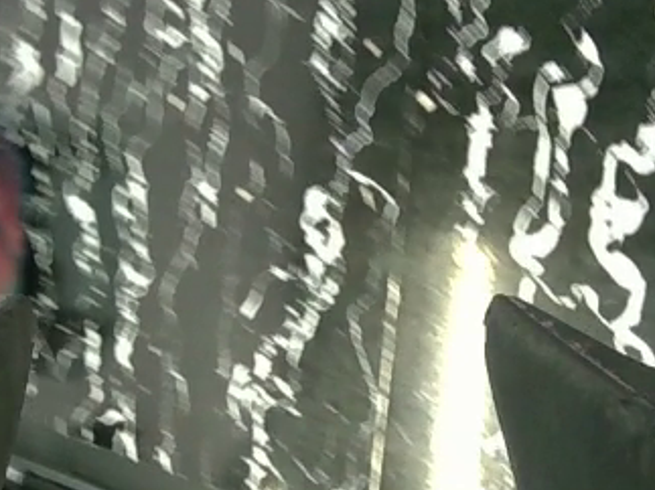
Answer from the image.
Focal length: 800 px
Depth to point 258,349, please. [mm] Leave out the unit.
513
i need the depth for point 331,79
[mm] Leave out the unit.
485
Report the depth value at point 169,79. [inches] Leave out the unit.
21.8
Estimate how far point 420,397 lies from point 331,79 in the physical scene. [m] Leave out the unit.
0.196
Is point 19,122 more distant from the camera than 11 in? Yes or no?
Yes
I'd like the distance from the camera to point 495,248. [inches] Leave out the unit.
17.0
